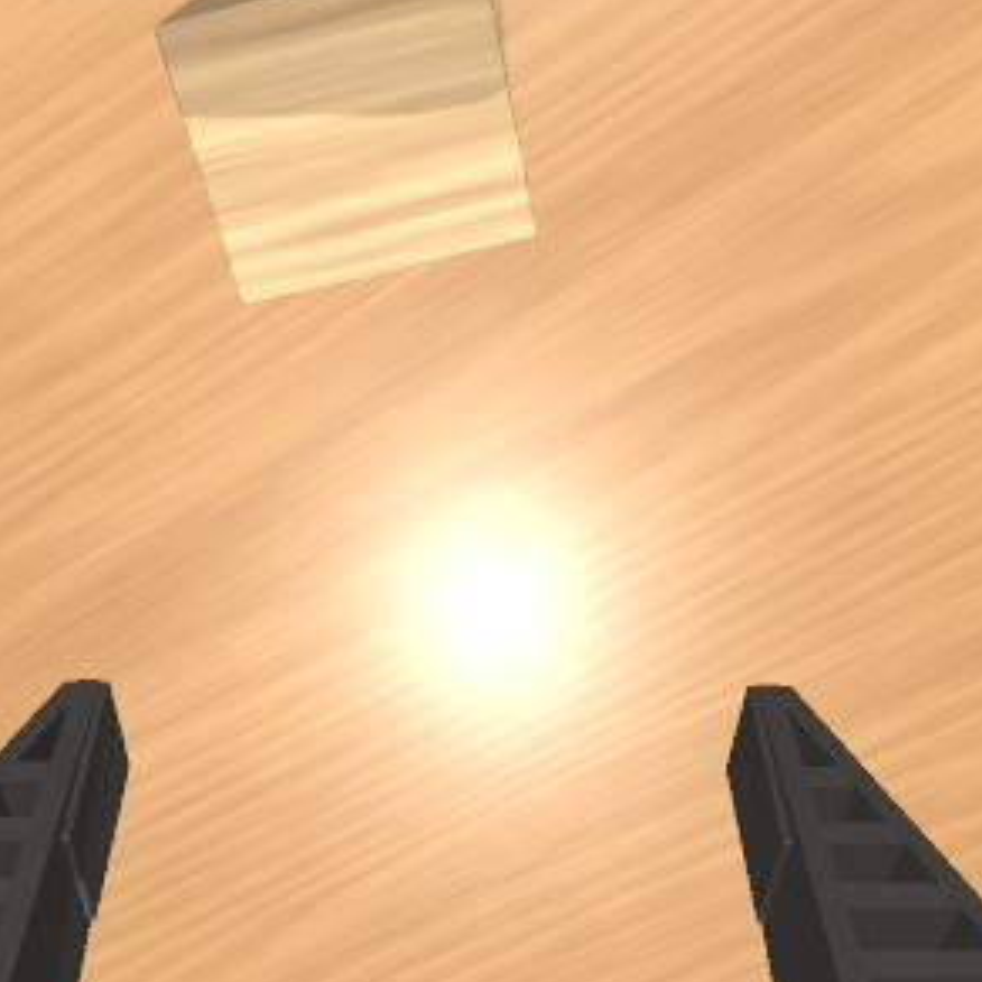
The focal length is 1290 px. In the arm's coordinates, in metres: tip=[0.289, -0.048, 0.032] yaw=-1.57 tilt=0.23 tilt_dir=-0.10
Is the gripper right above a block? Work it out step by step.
Block: pixel (351, 119)
Going straight down, the gripper lands at: (417, 384)
Error right in the picture ≈ -0.009 m
Error up in the picture ≈ 0.052 m
Picture right, in the arm's axes = (cos(yaw), sin(yaw)) = (cos(-1.57), sin(-1.57)) = (0.001, -1.000)
Picture up, in the arm's axes = (-sin(yaw), cos(yaw)) = (1.000, 0.001)
Move = error right · picture right + error up · picture up = -0.009 · (0.001, -1.000) + 0.052 · (1.000, 0.001) = (0.052, 0.009) m
Target = tip + move = (0.289, -0.048) + (0.052, 0.009) = (0.341, -0.039) m
Distance to move = √(0.052² + 0.009²) = 0.053 m
Lined up (within 0.02 m)? 0.053 ≥ 0.02, so no
